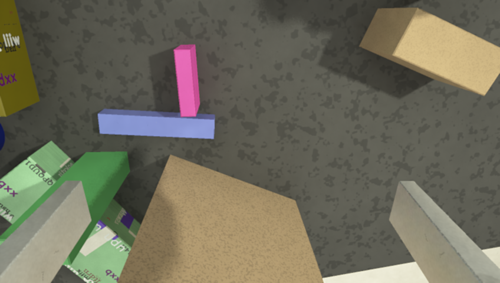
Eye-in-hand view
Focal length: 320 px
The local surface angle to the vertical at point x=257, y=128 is 90 degrees.
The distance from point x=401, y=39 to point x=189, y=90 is 15.2 centimeters.
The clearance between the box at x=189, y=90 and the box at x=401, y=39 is 13.9 centimeters.
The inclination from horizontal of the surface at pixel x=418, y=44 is 0 degrees.
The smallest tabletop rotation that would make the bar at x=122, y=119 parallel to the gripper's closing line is 3 degrees.
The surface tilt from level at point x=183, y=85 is 0 degrees.
